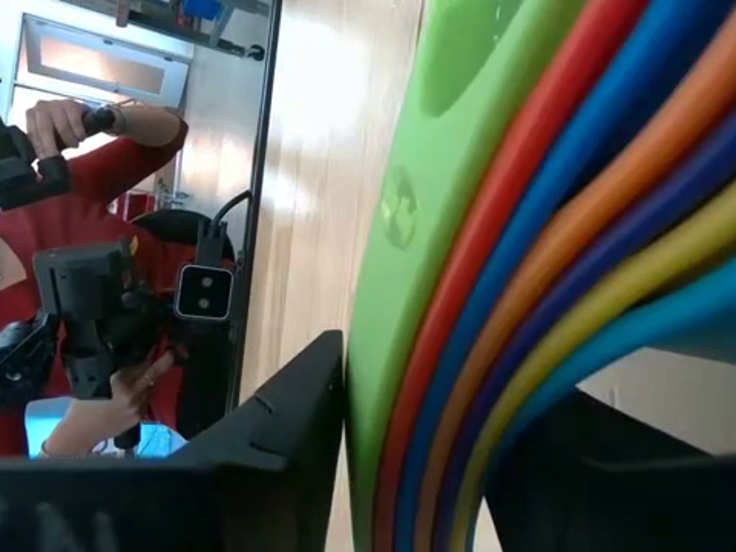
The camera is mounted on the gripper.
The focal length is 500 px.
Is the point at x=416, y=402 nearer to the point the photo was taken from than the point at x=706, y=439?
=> yes
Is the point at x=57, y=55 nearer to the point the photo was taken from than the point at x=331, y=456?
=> no
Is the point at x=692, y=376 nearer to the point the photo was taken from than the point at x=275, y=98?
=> yes
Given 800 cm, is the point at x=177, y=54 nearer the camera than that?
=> yes
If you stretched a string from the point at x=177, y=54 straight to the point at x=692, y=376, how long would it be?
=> Roughly 395.9 cm in a straight line.
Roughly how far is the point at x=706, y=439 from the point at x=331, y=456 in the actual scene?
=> They're about 7.6 cm apart.
